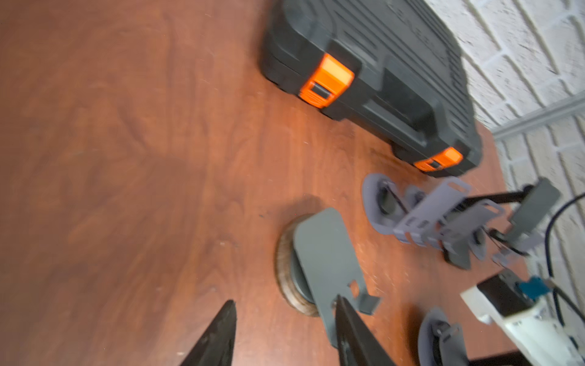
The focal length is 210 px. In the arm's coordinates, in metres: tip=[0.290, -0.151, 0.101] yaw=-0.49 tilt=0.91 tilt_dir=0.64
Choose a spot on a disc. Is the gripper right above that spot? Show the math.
Disc: at (289, 276)
Spot straight below the gripper: (233, 286)
Offset right in the image ≈ 0.048 m
Offset up in the image ≈ 0.008 m
Image right, in the arm's axes = (cos(yaw), sin(yaw)) = (cos(-0.49), sin(-0.49)) = (0.882, -0.471)
Image up, in the arm's axes = (-sin(yaw), cos(yaw)) = (0.471, 0.882)
Move = offset right * image right + offset up * image up = 0.048 * (0.882, -0.471) + 0.008 * (0.471, 0.882) = (0.046, -0.016) m
New position = tip + move = (0.290, -0.151) + (0.046, -0.016) = (0.336, -0.167) m
Length of the move = sqrt(0.046^2 + (-0.016)^2) = 0.049 m
Lined up (within 0.02 m)? 0.049 >= 0.02, so no
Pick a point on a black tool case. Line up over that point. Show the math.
Black tool case: at (405, 98)
Spot straight below the gripper: (233, 286)
Offset right in the image ≈ 0.195 m
Offset up in the image ≈ 0.213 m
Image right, in the arm's axes = (cos(yaw), sin(yaw)) = (cos(-0.49), sin(-0.49)) = (0.882, -0.471)
Image up, in the arm's axes = (-sin(yaw), cos(yaw)) = (0.471, 0.882)
Move = offset right * image right + offset up * image up = 0.195 * (0.882, -0.471) + 0.213 * (0.471, 0.882) = (0.272, 0.096) m
New position = tip + move = (0.290, -0.151) + (0.272, 0.096) = (0.562, -0.055) m
Length of the move = sqrt(0.272^2 + 0.096^2) = 0.288 m
Lined up to begin with (within 0.02 m)? 0.288 >= 0.02, so no
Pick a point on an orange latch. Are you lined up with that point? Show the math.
Orange latch: at (332, 78)
Spot straight below the gripper: (233, 286)
Offset right in the image ≈ 0.071 m
Offset up in the image ≈ 0.190 m
Image right, in the arm's axes = (cos(yaw), sin(yaw)) = (cos(-0.49), sin(-0.49)) = (0.882, -0.471)
Image up, in the arm's axes = (-sin(yaw), cos(yaw)) = (0.471, 0.882)
Move = offset right * image right + offset up * image up = 0.071 * (0.882, -0.471) + 0.190 * (0.471, 0.882) = (0.152, 0.134) m
New position = tip + move = (0.290, -0.151) + (0.152, 0.134) = (0.442, -0.017) m
Length of the move = sqrt(0.152^2 + 0.134^2) = 0.203 m
Lined up (within 0.02 m)? 0.203 >= 0.02, so no
